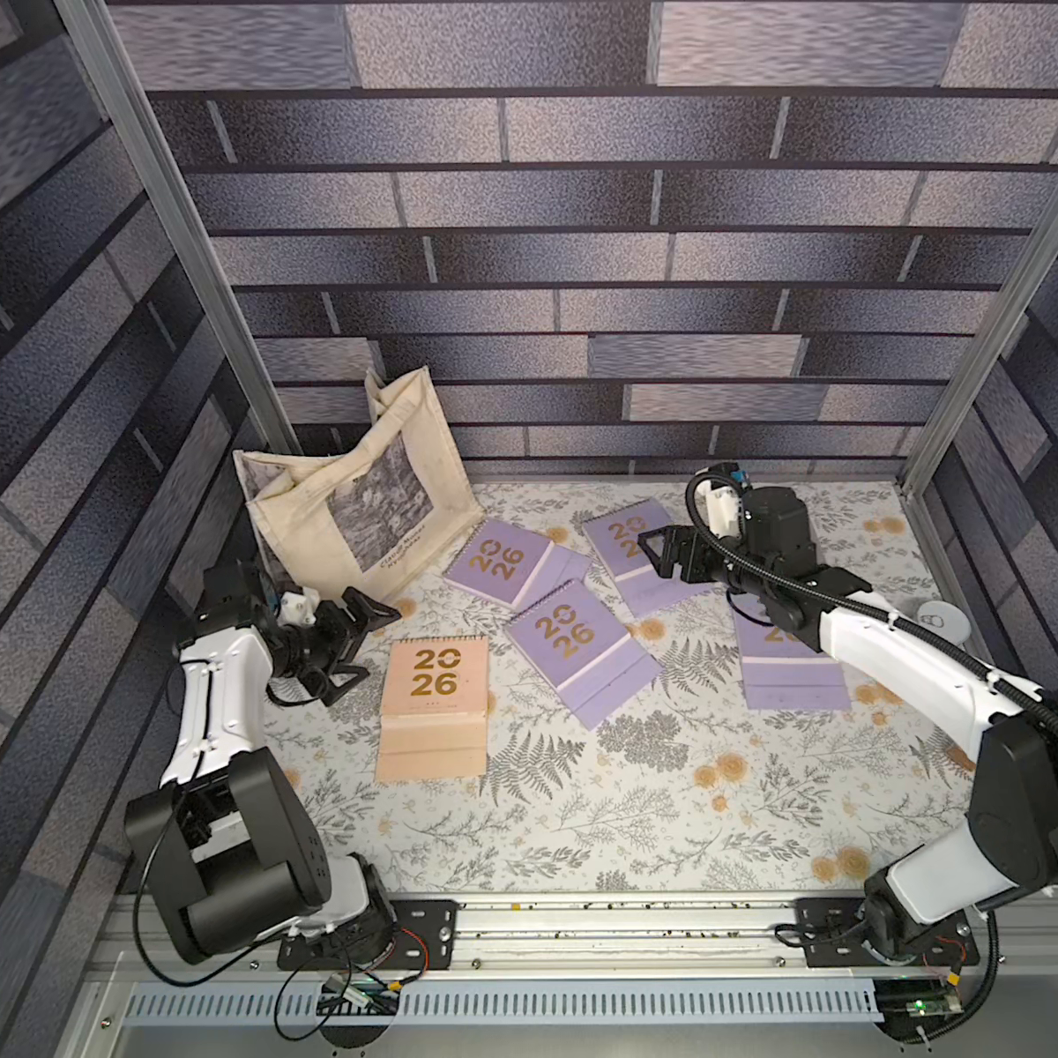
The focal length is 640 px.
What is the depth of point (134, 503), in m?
0.80
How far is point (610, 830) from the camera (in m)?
0.83
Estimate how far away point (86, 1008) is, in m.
0.72
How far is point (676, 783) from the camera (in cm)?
87.5
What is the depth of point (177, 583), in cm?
89.3
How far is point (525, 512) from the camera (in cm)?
119.1
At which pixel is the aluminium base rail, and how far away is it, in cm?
(449, 953), 74.4 cm
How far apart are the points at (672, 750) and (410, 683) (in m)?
0.39
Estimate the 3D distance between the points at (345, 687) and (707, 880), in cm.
51.4
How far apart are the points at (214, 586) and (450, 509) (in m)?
0.49
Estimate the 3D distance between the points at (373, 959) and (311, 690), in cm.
30.6
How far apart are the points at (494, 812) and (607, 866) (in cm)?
16.3
